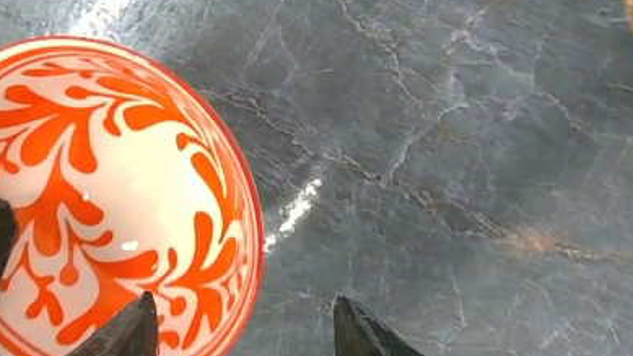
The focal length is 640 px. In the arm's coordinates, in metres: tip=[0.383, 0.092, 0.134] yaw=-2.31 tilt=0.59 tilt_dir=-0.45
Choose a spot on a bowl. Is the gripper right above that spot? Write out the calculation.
Bowl: pixel (122, 176)
Where the gripper would land: (268, 263)
Gap right in the image ≈ -0.059 m
Gap up in the image ≈ 0.015 m
Image right, in the arm's axes = (cos(yaw), sin(yaw)) = (cos(-2.31), sin(-2.31)) = (-0.674, -0.739)
Image up, in the arm's axes = (-sin(yaw), cos(yaw)) = (0.739, -0.674)
Move = gap right × image right + gap up × image up = -0.059 × (-0.674, -0.739) + 0.015 × (0.739, -0.674) = (0.051, 0.033) m
New position = tip + move = (0.383, 0.092) + (0.051, 0.033) = (0.434, 0.125) m
Length of the move = √(0.051² + 0.033²) = 0.061 m
Lined up (within 0.02 m)? 0.061 ≥ 0.02, so no
